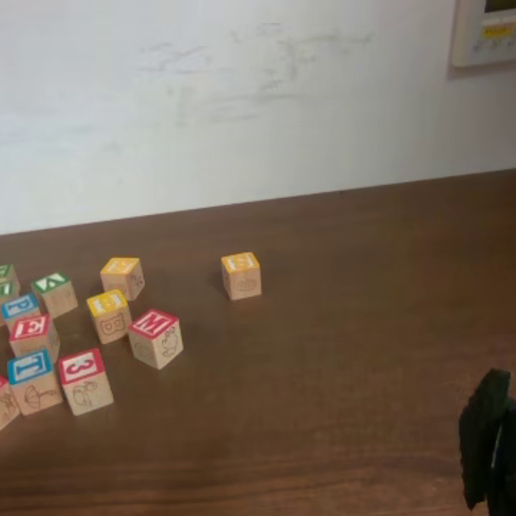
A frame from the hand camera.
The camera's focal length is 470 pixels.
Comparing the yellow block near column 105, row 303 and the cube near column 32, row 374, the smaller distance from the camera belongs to the cube.
